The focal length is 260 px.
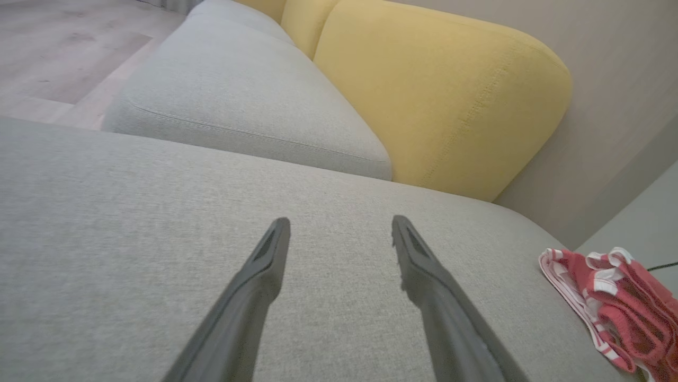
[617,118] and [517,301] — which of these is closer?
[517,301]

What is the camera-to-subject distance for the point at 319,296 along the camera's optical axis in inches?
7.14

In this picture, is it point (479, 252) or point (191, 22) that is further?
point (191, 22)

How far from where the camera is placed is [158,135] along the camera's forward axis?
388 mm

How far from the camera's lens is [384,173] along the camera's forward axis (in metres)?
0.609

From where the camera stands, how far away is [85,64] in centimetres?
109.0

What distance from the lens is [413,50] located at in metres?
0.676

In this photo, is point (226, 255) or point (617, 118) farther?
point (617, 118)

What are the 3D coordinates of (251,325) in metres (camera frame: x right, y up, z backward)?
(-0.023, -0.033, -0.068)

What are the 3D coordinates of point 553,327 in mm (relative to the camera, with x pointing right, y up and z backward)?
(221, -129, -258)

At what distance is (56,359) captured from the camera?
4.13 inches

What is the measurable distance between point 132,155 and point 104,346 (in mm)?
182

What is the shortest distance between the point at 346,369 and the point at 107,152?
269 mm

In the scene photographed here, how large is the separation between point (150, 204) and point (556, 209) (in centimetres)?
80.0

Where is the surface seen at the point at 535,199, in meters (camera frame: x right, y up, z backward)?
(0.510, 0.008, -0.661)

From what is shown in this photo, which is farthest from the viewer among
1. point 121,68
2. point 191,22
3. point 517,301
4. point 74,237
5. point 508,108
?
point 121,68

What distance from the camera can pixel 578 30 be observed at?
0.609 meters

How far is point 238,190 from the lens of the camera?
245 millimetres

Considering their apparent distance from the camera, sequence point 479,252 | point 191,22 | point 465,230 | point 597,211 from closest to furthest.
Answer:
point 479,252, point 465,230, point 597,211, point 191,22

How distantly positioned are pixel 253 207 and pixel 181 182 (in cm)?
6.7

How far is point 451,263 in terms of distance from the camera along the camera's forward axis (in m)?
0.271

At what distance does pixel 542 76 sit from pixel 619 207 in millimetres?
454

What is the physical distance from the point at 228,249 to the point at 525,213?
2.486 feet
